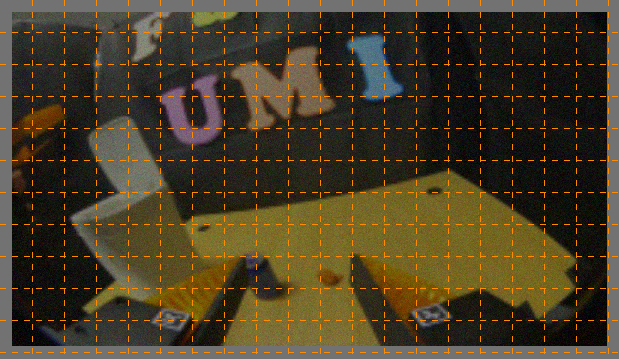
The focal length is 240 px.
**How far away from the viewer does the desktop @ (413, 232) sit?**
53.8 centimetres

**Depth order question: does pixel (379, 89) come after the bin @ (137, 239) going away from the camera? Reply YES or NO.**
YES

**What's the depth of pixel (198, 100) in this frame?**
85.6 centimetres

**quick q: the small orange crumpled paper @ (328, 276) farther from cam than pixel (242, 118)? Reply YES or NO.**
NO

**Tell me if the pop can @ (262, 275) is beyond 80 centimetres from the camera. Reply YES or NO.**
NO

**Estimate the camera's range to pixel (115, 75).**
80.4 centimetres

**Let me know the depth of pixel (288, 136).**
88.9 centimetres

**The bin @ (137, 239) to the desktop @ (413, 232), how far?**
61.6 centimetres

